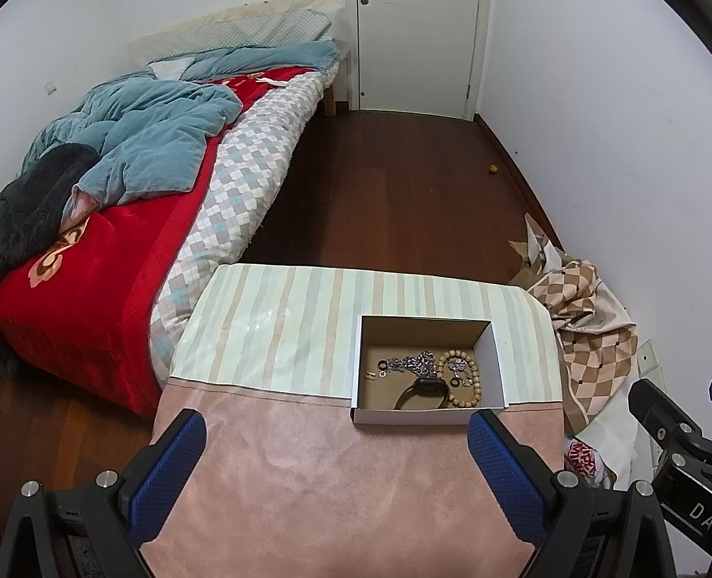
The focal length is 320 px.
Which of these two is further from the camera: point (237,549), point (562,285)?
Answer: Point (562,285)
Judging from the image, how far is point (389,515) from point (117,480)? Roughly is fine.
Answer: 346 millimetres
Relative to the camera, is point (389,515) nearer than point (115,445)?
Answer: Yes
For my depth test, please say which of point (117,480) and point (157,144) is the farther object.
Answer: Point (157,144)
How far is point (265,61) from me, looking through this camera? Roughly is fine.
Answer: 1358 millimetres
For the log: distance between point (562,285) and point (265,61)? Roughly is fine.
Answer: 1716 millimetres
